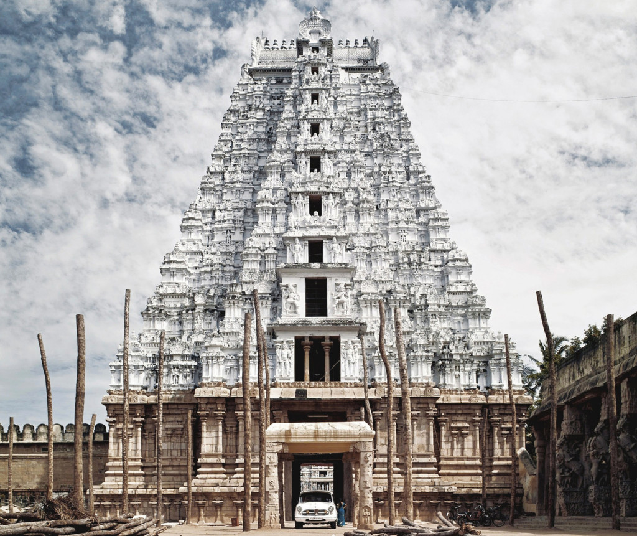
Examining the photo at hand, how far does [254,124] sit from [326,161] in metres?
8.50

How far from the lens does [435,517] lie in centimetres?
3591

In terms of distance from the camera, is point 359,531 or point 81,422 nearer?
point 359,531

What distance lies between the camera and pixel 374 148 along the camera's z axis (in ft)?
160

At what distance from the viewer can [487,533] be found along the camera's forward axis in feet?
75.0

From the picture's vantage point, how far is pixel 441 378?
40.7 meters

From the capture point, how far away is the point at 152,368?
40.7m

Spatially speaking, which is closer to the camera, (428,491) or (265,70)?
(428,491)

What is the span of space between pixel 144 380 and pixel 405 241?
624 inches

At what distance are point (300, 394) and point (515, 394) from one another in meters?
11.0

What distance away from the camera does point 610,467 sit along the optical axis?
2380 cm

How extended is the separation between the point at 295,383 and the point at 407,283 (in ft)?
33.8

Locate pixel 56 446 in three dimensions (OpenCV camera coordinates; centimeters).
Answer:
(-1403, 954, 4425)

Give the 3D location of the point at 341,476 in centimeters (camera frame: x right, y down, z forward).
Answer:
(119, 1096, 4338)

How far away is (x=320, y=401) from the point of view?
36156mm

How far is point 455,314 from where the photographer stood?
4356cm

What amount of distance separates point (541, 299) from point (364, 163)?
22.9 meters

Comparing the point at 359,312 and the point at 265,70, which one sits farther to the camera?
the point at 265,70

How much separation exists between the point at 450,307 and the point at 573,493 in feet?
57.0

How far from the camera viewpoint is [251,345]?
4062cm

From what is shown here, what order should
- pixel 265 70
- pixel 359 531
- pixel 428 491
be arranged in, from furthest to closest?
pixel 265 70 → pixel 428 491 → pixel 359 531

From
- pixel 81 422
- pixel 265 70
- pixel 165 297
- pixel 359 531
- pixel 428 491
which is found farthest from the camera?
pixel 265 70

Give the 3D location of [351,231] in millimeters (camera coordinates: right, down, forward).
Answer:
(1762, -1946, 44500)
